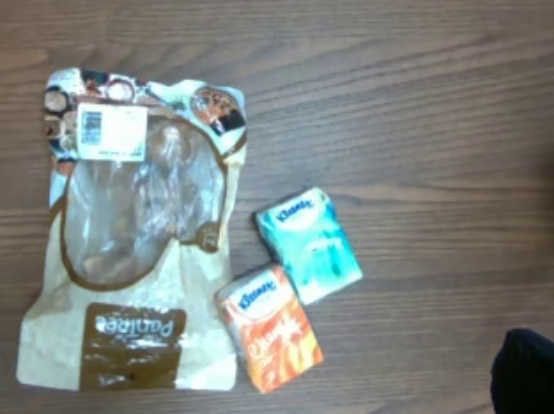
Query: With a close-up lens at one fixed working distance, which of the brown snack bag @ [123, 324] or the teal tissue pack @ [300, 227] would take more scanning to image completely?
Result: The brown snack bag.
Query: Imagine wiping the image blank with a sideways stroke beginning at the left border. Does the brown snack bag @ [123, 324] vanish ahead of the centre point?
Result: Yes.
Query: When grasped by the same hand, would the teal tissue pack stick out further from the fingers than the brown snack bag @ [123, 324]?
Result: No.
